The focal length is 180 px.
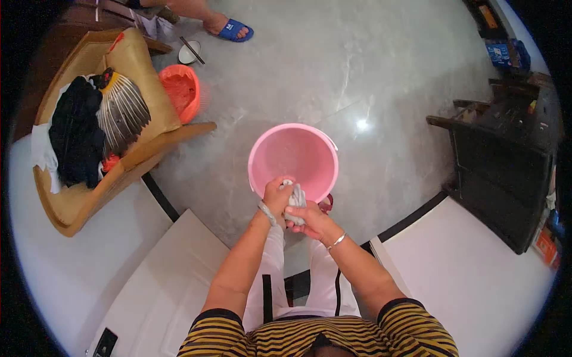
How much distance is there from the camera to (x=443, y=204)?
0.862 m

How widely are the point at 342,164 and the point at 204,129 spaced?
0.713 metres

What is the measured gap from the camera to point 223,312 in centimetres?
22.6

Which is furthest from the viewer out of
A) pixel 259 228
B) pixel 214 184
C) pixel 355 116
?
pixel 214 184

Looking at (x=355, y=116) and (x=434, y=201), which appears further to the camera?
(x=434, y=201)

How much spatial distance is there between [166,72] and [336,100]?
0.748m

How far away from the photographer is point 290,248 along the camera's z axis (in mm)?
1150

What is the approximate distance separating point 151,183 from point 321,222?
0.992 meters

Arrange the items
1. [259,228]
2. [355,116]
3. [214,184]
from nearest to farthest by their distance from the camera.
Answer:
[259,228], [355,116], [214,184]

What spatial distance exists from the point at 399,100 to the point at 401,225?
75.1cm

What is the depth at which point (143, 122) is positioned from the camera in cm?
38.2

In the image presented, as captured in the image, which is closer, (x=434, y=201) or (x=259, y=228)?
(x=259, y=228)

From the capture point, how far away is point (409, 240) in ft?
2.659

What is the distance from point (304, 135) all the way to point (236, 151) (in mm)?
345

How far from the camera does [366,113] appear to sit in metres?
0.804

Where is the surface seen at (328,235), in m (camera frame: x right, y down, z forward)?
(0.084, 0.124, 0.399)

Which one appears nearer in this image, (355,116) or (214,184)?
(355,116)

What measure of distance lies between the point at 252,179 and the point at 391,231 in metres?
0.913

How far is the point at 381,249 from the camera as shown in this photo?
0.909m

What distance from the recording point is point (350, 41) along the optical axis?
2.147 feet

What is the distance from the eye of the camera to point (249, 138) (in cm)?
85.0

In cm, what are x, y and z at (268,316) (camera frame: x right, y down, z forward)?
(-5.9, 33.8, 36.5)

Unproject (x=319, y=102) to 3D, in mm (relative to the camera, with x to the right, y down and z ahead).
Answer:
(127, -362, 788)
